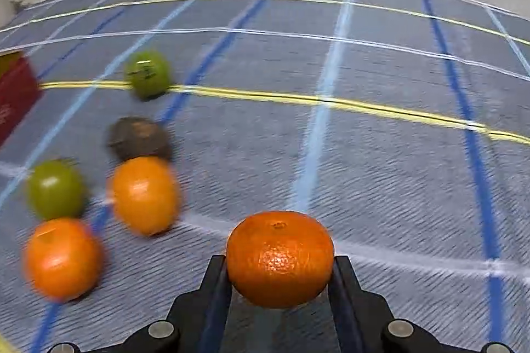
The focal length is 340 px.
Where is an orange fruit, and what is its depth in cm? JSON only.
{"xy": [279, 255], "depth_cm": 10.3}
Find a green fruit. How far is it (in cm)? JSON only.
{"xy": [56, 185], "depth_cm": 15.3}
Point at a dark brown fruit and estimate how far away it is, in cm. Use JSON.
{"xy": [132, 136], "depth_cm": 17.5}
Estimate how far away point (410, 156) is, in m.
0.193
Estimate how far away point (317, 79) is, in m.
0.250
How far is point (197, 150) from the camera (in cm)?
20.4
